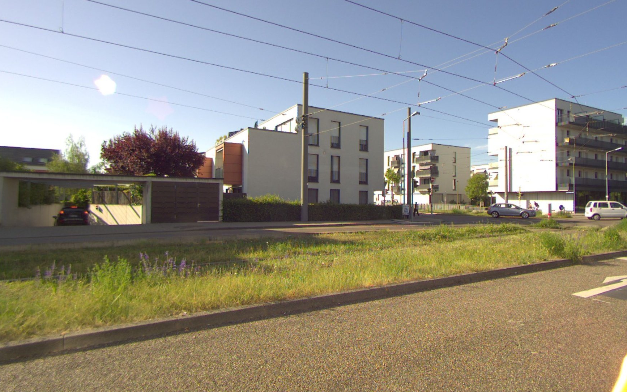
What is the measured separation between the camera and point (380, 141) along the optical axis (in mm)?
33997

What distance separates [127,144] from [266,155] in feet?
36.0

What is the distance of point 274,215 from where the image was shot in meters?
23.7

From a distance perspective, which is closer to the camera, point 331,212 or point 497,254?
point 497,254

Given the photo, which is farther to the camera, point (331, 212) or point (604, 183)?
point (604, 183)

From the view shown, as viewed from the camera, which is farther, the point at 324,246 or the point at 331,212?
the point at 331,212

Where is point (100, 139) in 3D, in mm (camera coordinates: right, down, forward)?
(-18827, -4783, 31241)

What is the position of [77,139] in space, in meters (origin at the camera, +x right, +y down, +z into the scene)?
(-34.79, -8.07, 52.02)

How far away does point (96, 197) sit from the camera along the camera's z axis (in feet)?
94.1

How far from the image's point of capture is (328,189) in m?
30.8

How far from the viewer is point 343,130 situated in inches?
1244

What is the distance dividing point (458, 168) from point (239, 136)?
63801 mm

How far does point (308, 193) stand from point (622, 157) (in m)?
65.6

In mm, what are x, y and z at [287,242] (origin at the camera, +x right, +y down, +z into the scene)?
(-764, 1294, 10429)

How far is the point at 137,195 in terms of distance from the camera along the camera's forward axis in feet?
84.3

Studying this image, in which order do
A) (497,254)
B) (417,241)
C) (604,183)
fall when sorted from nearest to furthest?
(497,254)
(417,241)
(604,183)

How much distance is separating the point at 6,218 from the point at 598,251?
24.5 m

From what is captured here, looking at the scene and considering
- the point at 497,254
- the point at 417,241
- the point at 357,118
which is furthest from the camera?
the point at 357,118

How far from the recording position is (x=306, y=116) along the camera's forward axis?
29.8 m

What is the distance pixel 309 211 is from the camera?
82.8 feet

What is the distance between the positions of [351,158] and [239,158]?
1019 cm

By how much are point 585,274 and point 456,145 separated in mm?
77849

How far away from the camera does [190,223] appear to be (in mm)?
19095
